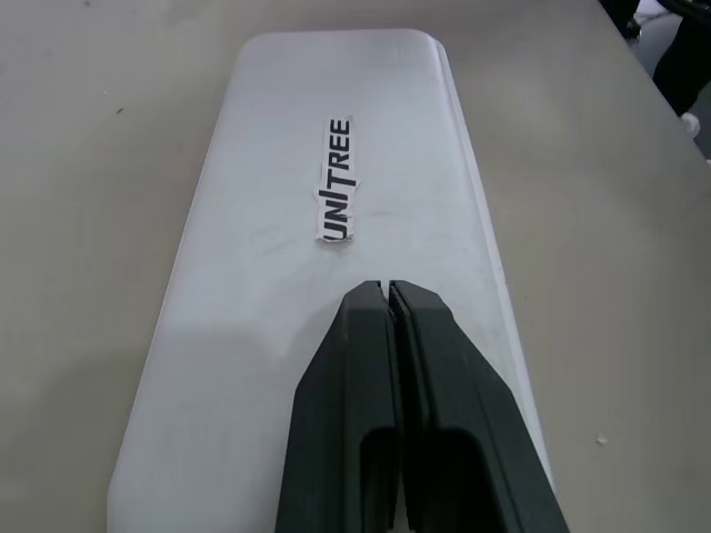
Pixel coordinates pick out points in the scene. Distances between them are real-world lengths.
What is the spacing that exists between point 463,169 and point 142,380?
10.2 centimetres

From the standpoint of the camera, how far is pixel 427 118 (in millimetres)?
141

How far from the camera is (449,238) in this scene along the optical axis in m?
0.113

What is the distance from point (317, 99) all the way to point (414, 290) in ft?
0.280

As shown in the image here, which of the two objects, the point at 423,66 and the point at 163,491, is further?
the point at 423,66

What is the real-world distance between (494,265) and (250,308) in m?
0.062

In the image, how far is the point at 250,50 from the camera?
165 mm

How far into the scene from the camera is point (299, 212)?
0.119 meters

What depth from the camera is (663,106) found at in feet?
0.615

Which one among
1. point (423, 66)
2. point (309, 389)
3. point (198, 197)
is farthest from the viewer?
point (423, 66)

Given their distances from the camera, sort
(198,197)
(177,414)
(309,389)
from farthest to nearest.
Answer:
(198,197) > (177,414) > (309,389)

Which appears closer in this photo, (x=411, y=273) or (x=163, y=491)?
(x=163, y=491)

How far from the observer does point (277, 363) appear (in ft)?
0.313

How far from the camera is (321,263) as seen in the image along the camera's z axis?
4.31 inches

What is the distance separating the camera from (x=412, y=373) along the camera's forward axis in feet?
0.217

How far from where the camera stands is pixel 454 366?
0.216 feet

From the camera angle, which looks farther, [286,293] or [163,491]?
[286,293]

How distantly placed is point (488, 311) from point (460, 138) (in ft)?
0.207

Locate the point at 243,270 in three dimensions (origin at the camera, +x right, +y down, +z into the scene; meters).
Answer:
(-0.028, 0.001, 0.110)

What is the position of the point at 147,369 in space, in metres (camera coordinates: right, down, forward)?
(-0.047, 0.023, 0.099)

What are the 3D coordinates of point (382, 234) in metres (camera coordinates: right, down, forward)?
(0.007, -0.009, 0.114)

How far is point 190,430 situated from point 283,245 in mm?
48

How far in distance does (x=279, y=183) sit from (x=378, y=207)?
0.029 meters
